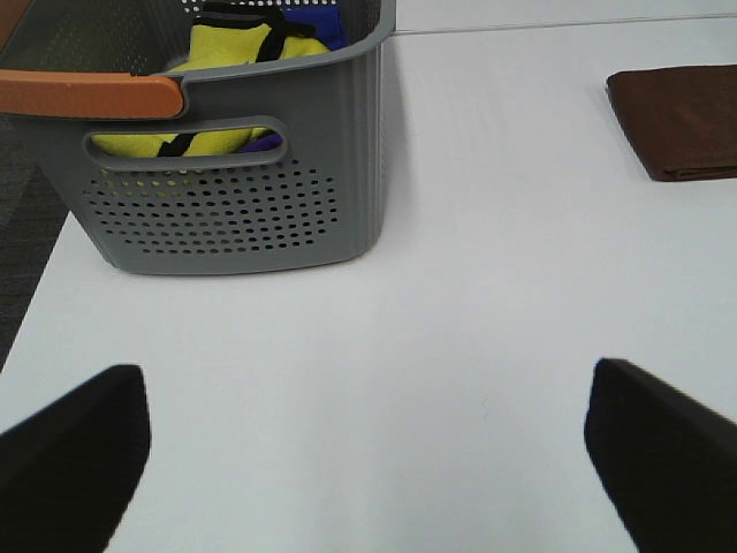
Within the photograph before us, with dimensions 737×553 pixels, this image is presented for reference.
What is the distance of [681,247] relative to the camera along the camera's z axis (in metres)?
0.437

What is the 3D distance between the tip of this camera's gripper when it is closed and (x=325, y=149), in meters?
0.241

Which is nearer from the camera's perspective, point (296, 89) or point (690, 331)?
point (296, 89)

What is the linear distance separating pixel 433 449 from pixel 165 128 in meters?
0.246

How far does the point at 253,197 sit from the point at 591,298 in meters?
0.249

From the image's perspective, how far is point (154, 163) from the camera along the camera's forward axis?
13.35 inches

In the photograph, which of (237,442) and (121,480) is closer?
(121,480)

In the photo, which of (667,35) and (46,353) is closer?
(46,353)

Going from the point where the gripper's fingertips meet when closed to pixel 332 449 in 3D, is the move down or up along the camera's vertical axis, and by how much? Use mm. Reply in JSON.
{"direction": "down", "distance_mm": 91}

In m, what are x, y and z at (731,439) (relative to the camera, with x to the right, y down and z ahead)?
(0.054, 0.028, 0.085)

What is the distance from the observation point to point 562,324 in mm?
399

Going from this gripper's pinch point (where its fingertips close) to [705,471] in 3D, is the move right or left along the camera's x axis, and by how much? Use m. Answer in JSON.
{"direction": "right", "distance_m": 0.050}

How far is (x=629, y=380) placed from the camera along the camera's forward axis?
0.345ft

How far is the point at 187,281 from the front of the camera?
440 mm

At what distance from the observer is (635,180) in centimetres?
48.4

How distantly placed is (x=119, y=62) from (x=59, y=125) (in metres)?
0.225

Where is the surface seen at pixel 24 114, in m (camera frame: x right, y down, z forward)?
(-0.182, -0.073, 0.306)

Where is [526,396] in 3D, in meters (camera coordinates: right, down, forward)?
(0.103, 0.094, 0.367)

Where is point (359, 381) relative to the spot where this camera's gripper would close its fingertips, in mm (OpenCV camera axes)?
(-4, 56, 259)

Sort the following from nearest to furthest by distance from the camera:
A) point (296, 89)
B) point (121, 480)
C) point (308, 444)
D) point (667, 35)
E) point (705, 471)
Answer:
point (705, 471)
point (121, 480)
point (296, 89)
point (308, 444)
point (667, 35)

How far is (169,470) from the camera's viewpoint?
0.347 metres

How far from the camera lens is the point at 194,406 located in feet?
1.227

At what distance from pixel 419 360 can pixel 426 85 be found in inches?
12.32

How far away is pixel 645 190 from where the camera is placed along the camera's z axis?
47.6cm

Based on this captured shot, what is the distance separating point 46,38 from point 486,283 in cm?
35.9

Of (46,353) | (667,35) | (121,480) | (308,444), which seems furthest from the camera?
(667,35)

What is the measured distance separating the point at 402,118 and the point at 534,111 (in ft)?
0.417
